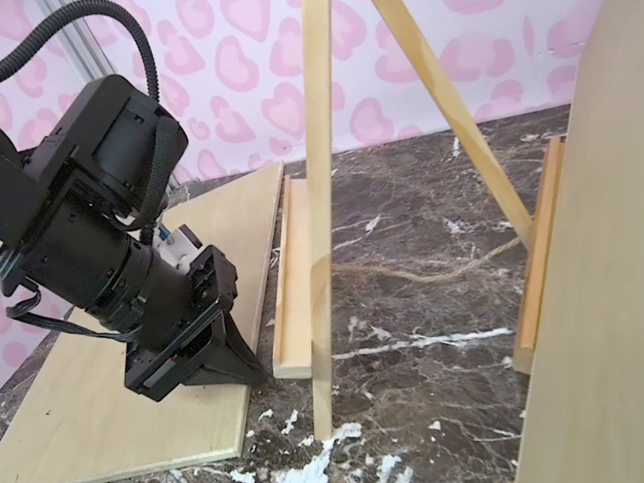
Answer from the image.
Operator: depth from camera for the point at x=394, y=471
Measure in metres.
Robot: That's 0.301 m.
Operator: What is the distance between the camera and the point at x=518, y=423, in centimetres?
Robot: The depth is 29.9 cm.
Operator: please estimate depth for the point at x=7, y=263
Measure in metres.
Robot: The point at x=7, y=263 sits about 0.271 m away.
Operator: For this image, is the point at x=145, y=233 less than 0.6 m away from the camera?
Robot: Yes.
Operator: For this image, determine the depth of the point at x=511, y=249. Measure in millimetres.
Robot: It's 415 mm away.
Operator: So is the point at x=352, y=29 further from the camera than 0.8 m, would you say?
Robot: No.
